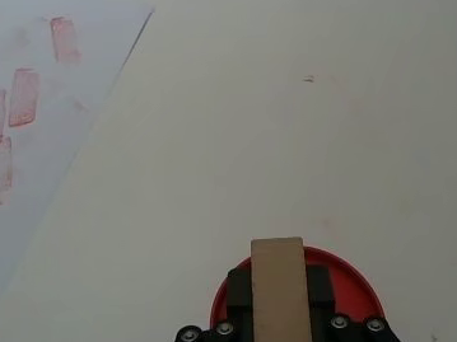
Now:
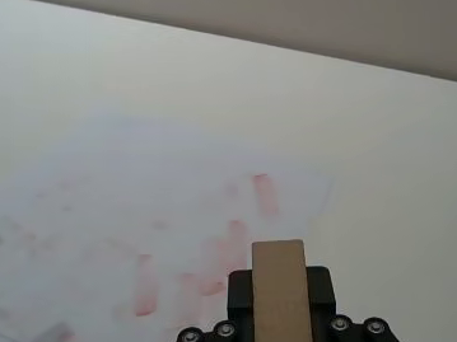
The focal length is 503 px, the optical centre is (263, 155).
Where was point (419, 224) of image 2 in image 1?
[241, 52]
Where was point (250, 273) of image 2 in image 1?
on the gripper
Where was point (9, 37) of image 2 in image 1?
out of view
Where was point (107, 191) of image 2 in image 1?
out of view
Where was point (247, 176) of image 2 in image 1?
[41, 20]
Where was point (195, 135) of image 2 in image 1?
out of view
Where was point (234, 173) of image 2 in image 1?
[25, 18]
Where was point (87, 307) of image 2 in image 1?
out of view
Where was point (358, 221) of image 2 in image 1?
[171, 56]
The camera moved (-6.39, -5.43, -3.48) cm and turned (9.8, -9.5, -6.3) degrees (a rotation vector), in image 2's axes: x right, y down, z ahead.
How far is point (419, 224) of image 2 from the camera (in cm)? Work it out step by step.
Match in image 1: (241, 52)
Lens distortion: small
Without the rotation = (241, 52) rotated by (-9.8, 9.5, 6.3) degrees = (331, 142)
Shift in x = 331 − 419 = -88 px
Pixels from centre = 331 − 263 = 68 px
Depth = (focal length × move right − pixels from centre × move ahead) ÷ shift = (503 × (-6.39) − 68 × (-3.48)) ÷ (-88) = (-3214.17 − (-236.64)) ÷ (-88) = -2977.53 ÷ (-88) = 33.8 cm
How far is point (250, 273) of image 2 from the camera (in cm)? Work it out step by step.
Match in image 1: it moves with the camera, so can't triangulate
Depth ≈ 16.4 cm
